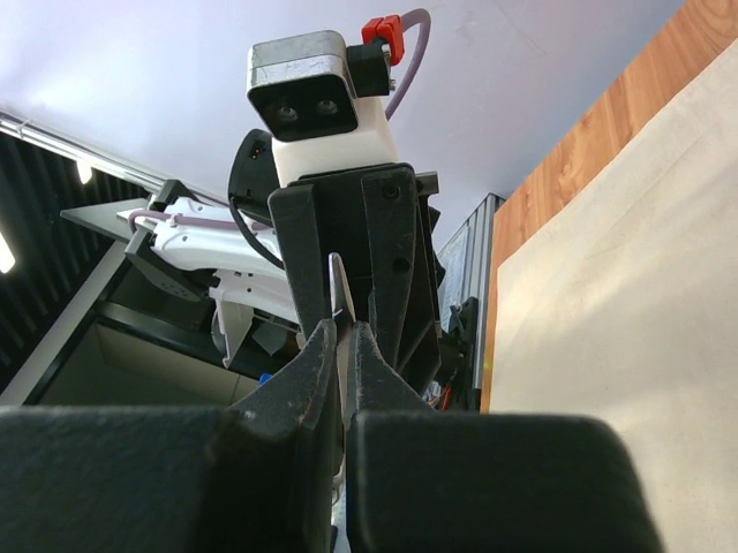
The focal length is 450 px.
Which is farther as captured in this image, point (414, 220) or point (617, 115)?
point (617, 115)

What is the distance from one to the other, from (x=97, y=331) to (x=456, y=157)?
14.060 ft

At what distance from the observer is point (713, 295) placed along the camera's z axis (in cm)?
28.8

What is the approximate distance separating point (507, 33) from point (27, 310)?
4.031 meters

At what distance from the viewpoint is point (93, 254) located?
12.915 feet

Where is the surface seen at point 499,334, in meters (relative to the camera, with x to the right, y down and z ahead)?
(0.162, 0.074, 0.541)

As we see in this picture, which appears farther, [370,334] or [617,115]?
[617,115]

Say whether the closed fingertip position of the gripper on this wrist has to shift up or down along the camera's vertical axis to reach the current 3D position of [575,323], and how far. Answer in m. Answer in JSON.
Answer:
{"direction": "down", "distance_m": 0.026}

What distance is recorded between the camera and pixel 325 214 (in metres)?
0.209

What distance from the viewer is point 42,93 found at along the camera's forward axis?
826 millimetres

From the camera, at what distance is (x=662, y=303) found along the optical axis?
32.4 centimetres

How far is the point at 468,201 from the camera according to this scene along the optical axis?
0.798 metres

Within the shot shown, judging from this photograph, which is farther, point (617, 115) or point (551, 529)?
point (617, 115)

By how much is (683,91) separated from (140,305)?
4576 millimetres

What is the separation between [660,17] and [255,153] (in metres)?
0.513

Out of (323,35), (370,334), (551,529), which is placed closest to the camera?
(551,529)

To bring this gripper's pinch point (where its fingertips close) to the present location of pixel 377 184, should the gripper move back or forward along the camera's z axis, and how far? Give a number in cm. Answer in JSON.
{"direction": "forward", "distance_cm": 4.5}

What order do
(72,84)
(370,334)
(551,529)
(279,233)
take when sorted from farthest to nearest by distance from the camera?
(72,84), (279,233), (370,334), (551,529)

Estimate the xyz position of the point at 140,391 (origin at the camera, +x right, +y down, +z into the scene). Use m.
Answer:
(-2.147, 1.120, 4.238)

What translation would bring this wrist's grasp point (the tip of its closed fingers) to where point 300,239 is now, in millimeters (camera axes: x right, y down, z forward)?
(-23, -35, 52)

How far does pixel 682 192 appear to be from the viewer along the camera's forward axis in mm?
345

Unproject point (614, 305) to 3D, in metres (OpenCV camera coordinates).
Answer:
(0.207, 0.027, 0.371)

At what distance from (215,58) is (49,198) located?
3.213m

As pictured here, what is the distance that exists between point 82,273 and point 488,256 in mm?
4182

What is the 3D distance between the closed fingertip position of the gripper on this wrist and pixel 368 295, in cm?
6.9

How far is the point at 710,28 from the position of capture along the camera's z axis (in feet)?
1.294

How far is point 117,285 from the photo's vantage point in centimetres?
412.6
